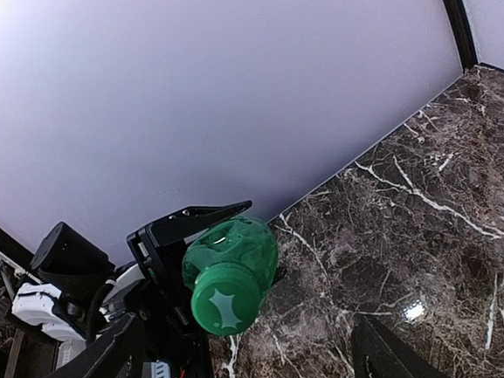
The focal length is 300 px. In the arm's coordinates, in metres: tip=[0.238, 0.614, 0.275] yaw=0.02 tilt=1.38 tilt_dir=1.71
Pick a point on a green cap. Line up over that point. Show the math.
Green cap: at (224, 306)
Spot straight below the gripper: below the image
Error right in the image ≈ -0.017 m
Error up in the image ≈ 0.018 m
Image right, in the arm's axes = (cos(yaw), sin(yaw)) = (cos(0.02), sin(0.02)) = (1.000, 0.020)
Image up, in the arm's axes = (-sin(yaw), cos(yaw)) = (-0.020, 1.000)
Move = error right * image right + error up * image up = -0.017 * (1.000, 0.020) + 0.018 * (-0.020, 1.000) = (-0.017, 0.018) m
Goal = tip + move = (0.238, 0.614) + (-0.017, 0.018) = (0.221, 0.632) m
Distance to move = sqrt((-0.017)^2 + 0.018^2) = 0.025 m
Lined up to begin with (within 0.02 m)? 0.025 >= 0.02, so no
